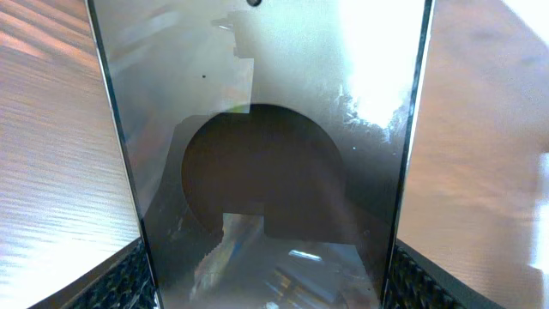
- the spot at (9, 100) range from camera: 18 cm
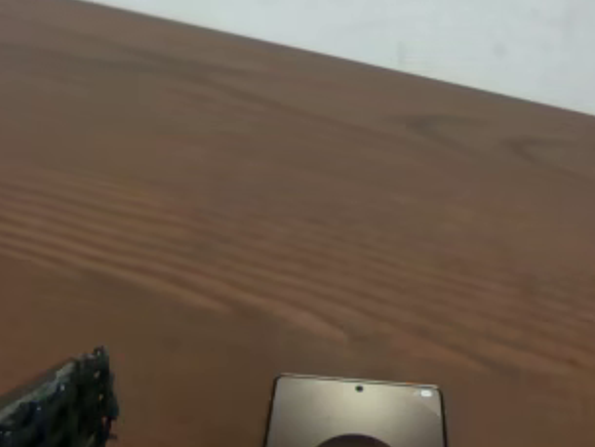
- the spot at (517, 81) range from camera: 57 cm
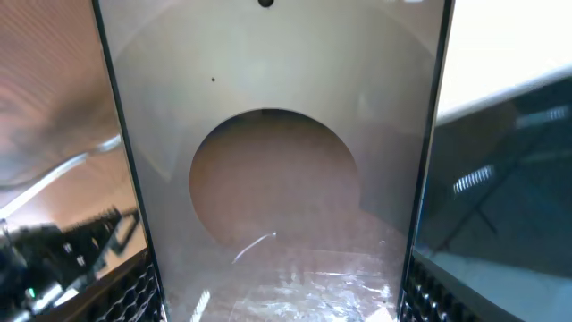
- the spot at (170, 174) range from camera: 8 cm
